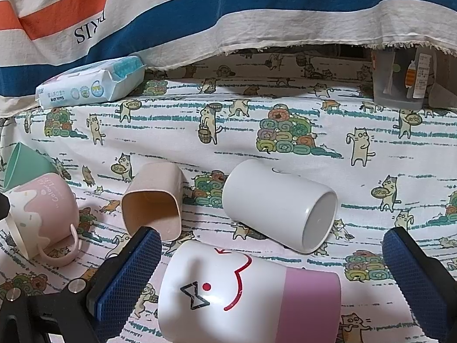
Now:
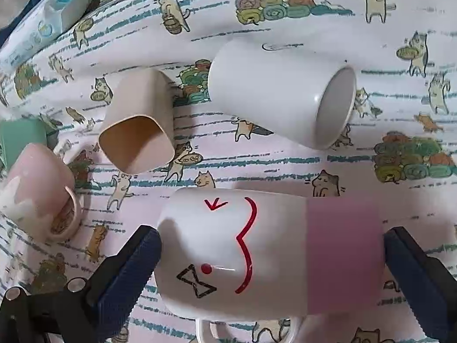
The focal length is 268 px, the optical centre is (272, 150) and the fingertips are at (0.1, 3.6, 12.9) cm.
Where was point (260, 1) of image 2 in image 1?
[276, 135]
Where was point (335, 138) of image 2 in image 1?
[315, 248]
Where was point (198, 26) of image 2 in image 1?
[224, 143]
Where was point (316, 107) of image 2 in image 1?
[306, 217]
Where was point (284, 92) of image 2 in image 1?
[284, 203]
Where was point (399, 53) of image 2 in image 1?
[373, 192]
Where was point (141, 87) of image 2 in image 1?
[168, 173]
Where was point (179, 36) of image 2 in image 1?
[207, 145]
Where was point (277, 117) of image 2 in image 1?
[273, 222]
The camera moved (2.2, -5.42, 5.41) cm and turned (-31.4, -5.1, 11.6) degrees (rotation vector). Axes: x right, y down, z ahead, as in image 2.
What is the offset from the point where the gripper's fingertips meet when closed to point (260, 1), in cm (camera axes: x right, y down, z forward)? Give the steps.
Same point in image 1: (276, 135)
Lens distortion: too large to triangulate
Estimated depth ≈ 22.3 cm
Right of the camera ≈ -1.1 cm
Down from the camera ≈ -14.0 cm
Offset = (right, down, depth) − fingertips = (-1.1, -14.0, 22.3) − (0.1, 3.6, 12.9) = (-1.2, -17.6, 9.4) cm
Between the fingers? no
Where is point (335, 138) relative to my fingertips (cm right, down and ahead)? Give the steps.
Same point in image 1: (315, 248)
Lens distortion: too large to triangulate
Estimated depth ≈ 22.6 cm
Right of the camera = (x − centre x) × depth ÷ focal length = (335 − 272) × 22.6 ÷ 268 = 5.3 cm
Down from the camera = (y − centre y) × depth ÷ focal length = (138 − 150) × 22.6 ÷ 268 = -1.0 cm
Offset = (right, down, depth) − fingertips = (5.3, -1.0, 22.6) − (0.1, 3.6, 12.9) = (5.2, -4.6, 9.7) cm
Between the fingers? no
